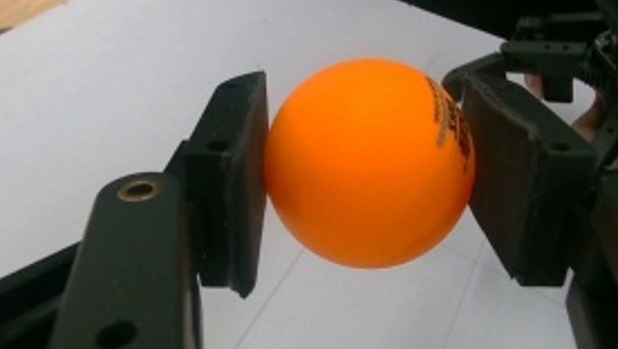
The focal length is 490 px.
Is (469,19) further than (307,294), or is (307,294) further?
(469,19)

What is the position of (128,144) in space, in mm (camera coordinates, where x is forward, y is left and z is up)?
(328, 119, 20)

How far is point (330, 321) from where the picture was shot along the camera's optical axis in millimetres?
261

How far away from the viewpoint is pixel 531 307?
274 millimetres

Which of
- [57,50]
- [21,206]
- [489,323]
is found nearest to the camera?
[489,323]

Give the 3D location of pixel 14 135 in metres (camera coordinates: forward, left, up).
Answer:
(0.324, 0.191, 0.026)

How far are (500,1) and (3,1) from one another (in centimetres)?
99.0

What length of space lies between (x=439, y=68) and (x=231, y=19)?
190 mm

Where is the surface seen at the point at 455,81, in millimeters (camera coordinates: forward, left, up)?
(302, -93, 59)

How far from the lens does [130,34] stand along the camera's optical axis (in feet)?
1.330

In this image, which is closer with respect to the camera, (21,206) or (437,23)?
(21,206)

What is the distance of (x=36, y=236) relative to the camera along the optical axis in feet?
0.911

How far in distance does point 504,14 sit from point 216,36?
2.982 ft

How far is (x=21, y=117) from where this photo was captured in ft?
1.099

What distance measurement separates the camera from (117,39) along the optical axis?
1.314 ft

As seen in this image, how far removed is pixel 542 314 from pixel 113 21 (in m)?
0.393

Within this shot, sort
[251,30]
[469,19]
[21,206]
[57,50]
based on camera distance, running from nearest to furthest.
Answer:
[21,206]
[57,50]
[251,30]
[469,19]

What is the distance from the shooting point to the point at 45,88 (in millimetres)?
355

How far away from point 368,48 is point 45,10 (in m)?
0.300

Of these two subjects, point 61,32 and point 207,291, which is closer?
point 207,291

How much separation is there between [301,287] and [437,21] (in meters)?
0.314

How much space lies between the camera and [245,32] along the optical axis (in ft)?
1.393

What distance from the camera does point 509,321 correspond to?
0.879ft
